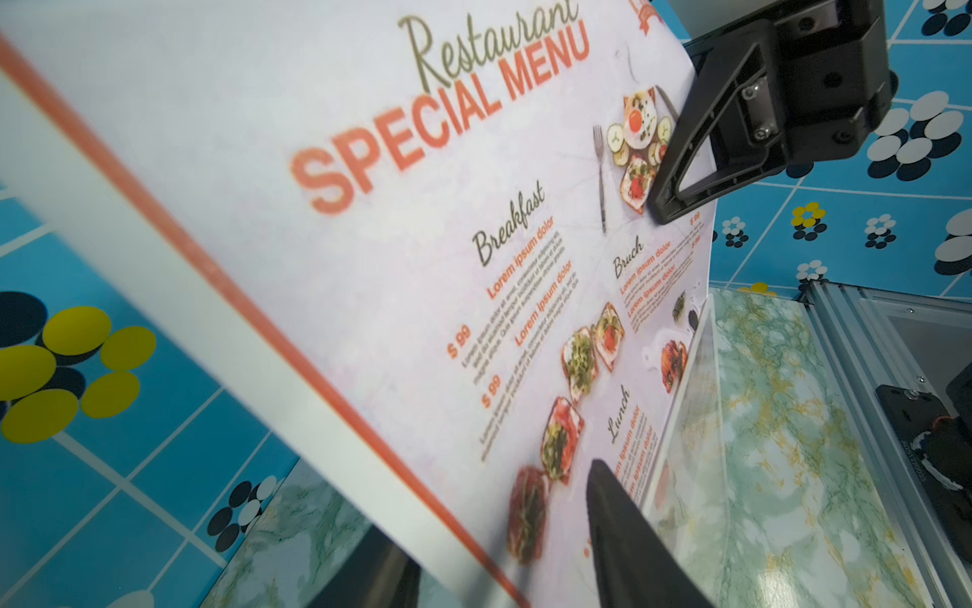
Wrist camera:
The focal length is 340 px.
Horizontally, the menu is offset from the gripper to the left.
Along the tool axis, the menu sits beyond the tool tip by 1.1cm.
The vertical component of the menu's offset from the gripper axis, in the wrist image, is 7.8cm up.
